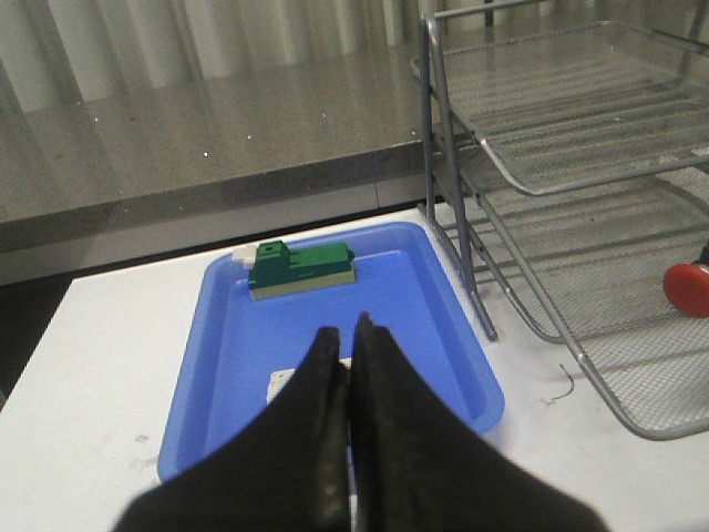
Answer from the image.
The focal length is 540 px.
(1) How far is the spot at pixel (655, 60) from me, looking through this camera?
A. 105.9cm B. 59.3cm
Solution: B
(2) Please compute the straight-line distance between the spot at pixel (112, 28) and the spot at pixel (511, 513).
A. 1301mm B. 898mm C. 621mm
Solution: A
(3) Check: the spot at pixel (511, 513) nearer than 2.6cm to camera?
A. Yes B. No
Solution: B
